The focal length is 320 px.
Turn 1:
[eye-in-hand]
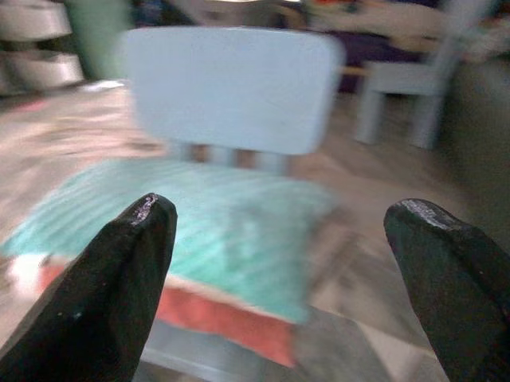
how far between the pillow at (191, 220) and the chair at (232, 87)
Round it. About 24 centimeters apart.
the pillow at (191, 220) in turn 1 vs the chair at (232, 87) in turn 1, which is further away The chair is further.
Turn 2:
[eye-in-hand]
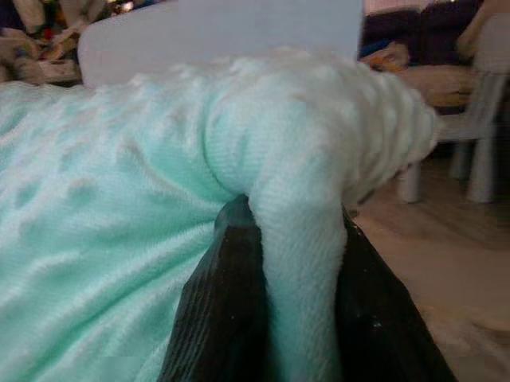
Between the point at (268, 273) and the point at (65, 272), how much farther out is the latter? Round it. Something like 3 centimeters.
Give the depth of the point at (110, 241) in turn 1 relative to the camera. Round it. Close to 7 centimeters.
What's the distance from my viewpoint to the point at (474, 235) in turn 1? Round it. Estimated at 7 centimeters.
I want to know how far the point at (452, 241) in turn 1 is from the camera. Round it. The depth is 7 centimeters.
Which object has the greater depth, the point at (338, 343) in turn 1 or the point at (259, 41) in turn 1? It would be the point at (338, 343) in turn 1.
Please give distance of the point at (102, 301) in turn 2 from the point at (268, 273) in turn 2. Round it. Approximately 5 centimeters.
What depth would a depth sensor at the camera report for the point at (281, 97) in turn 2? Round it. I'd say 8 centimeters.
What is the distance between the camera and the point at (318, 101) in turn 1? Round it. Maybe 51 centimeters.
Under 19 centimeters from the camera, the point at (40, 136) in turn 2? Yep
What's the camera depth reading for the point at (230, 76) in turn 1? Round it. Roughly 53 centimeters.
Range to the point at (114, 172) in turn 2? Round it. It's about 10 centimeters away.
